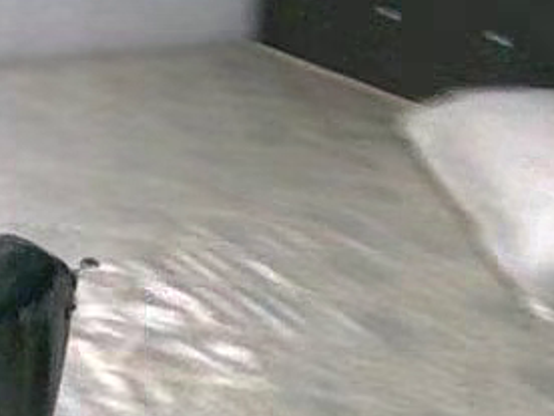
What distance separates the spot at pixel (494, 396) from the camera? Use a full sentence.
The spot at pixel (494, 396) appears at a camera distance of 28.9 inches.

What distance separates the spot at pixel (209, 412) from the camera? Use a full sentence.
The spot at pixel (209, 412) appears at a camera distance of 26.6 inches.

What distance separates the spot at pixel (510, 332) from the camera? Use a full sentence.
The spot at pixel (510, 332) appears at a camera distance of 33.1 inches.

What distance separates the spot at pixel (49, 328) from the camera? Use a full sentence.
The spot at pixel (49, 328) appears at a camera distance of 3.6 inches.

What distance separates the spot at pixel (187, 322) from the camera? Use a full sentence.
The spot at pixel (187, 322) appears at a camera distance of 31.6 inches.

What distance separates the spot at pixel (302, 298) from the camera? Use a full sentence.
The spot at pixel (302, 298) appears at a camera distance of 34.0 inches.

